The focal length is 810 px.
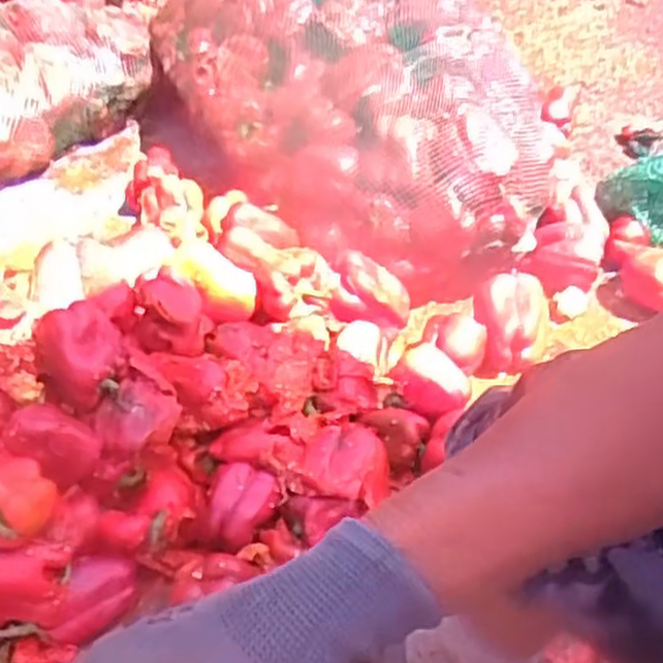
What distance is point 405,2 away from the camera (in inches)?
50.11

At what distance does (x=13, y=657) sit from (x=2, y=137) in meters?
0.830

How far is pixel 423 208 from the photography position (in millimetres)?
1062

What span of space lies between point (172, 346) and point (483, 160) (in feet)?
1.539

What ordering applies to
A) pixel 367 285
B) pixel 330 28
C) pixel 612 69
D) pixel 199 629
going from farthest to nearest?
pixel 612 69 → pixel 330 28 → pixel 367 285 → pixel 199 629

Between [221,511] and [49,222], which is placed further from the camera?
[49,222]

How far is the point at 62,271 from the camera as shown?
3.103ft

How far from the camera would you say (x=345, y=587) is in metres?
0.271

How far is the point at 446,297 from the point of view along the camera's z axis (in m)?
1.177

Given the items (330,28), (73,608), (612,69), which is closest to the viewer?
(73,608)

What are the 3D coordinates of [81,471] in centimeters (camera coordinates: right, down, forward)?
(-25.5, 14.5, 83.7)

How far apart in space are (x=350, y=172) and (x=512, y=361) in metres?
0.326

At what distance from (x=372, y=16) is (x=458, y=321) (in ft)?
1.749

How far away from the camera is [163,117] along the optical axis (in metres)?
1.552

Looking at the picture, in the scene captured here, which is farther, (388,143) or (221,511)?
(388,143)

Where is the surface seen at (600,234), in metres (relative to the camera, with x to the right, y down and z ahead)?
(0.389, -0.138, 1.157)

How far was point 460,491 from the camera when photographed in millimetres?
295

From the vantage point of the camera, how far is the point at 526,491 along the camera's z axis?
0.981ft

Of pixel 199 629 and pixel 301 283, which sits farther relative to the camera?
pixel 301 283

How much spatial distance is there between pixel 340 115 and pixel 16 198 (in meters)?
0.558

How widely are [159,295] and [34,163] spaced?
1.994 ft

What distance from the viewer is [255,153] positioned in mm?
1203

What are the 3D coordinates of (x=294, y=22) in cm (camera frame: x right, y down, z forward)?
(-5.2, -46.7, 129.0)
